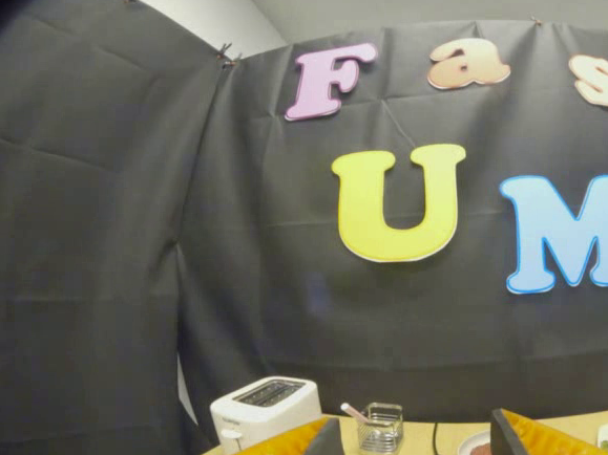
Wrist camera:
**Question:** How much more remote from the camera is the point at (x=443, y=12) than the point at (x=361, y=338)? Roughly is fine.
**Answer:** 101cm.

**Question:** Depth comparison between the point at (x=179, y=169) and the point at (x=153, y=286): which is farther?
**Answer:** The point at (x=179, y=169).

**Question:** What's the distance from my viewpoint to the point at (x=391, y=207)? Roughly is fine.
**Answer:** 83cm.

**Question:** Give me the depth of the point at (x=585, y=188). Roughly is fine.
**Answer:** 62cm.

**Question:** What depth does the camera see the point at (x=553, y=115) at? Roughly is fine.
**Answer:** 69cm.

**Question:** Could you tell me how far apart the point at (x=361, y=338) and the point at (x=443, y=12) really are? Roughly is fine.
**Answer:** 245cm.

**Question:** In the actual world, the point at (x=553, y=115) is how far from the point at (x=153, y=286)? Roughly is fine.
**Answer:** 126cm.

